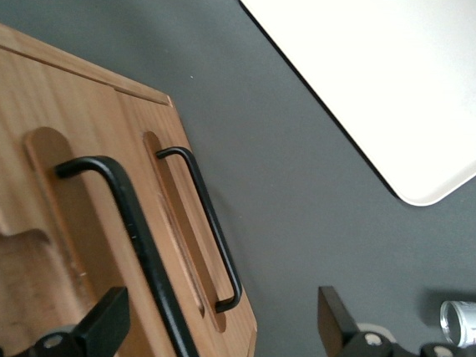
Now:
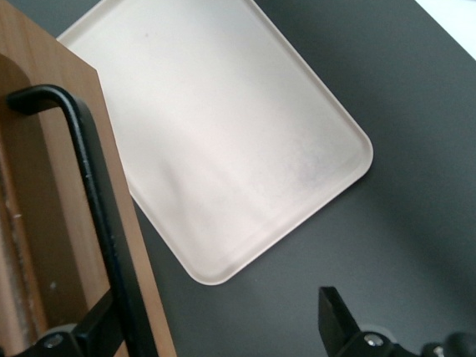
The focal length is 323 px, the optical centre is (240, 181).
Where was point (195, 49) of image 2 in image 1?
out of view
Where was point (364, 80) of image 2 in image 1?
out of view
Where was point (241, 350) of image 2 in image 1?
[447, 266]
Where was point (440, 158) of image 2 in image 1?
out of view
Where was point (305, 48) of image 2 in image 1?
out of view
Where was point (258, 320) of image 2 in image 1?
[466, 238]
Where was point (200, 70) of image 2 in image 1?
out of view
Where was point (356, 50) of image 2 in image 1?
out of view
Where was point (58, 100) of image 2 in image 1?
moved
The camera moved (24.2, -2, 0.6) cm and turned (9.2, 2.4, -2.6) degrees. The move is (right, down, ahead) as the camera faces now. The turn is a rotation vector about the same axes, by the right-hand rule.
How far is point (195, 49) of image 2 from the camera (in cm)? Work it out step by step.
Same point in image 1: out of view, so can't triangulate
Depth: about 40.7 cm
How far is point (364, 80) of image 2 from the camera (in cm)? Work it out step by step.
Same point in image 1: out of view, so can't triangulate
Depth: about 38.6 cm
